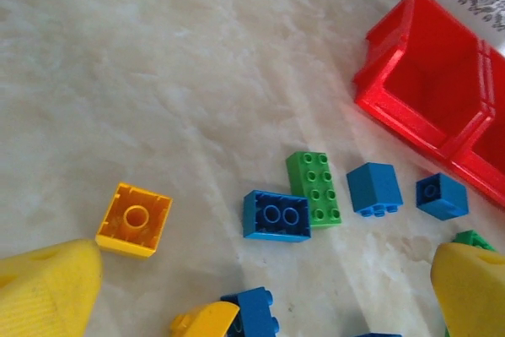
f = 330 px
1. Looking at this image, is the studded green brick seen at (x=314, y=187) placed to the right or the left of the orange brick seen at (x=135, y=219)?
right
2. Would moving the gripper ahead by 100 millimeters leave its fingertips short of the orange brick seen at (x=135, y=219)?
no
